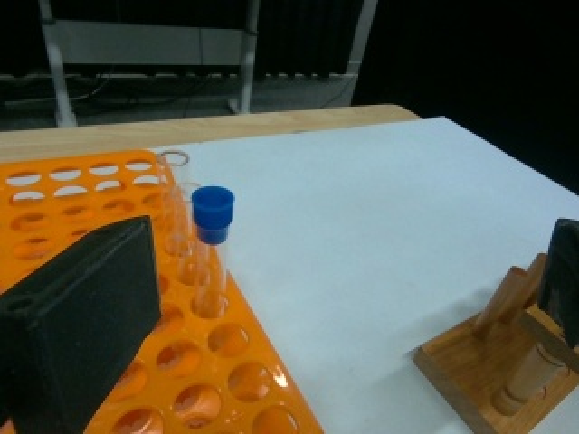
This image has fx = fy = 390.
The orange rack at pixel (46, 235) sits 214 mm from the camera.
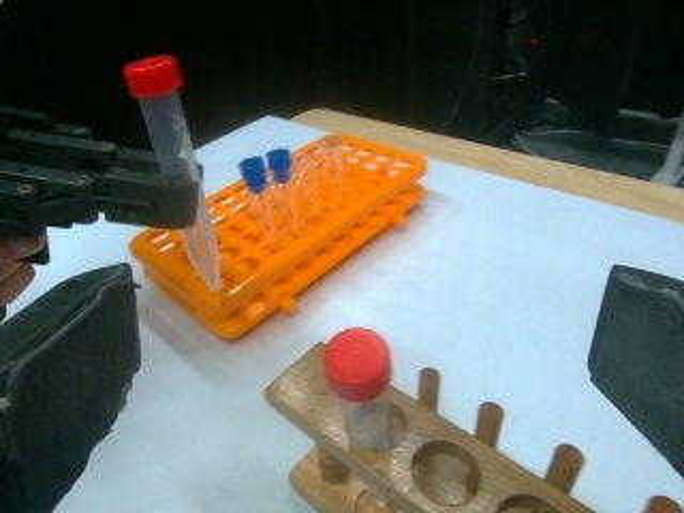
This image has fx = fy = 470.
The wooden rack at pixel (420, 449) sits 166 mm from the camera.
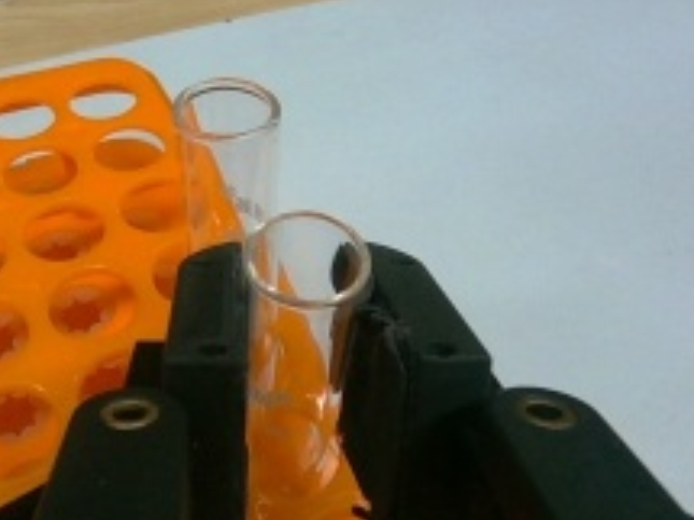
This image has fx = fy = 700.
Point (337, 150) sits 259 mm from the camera.
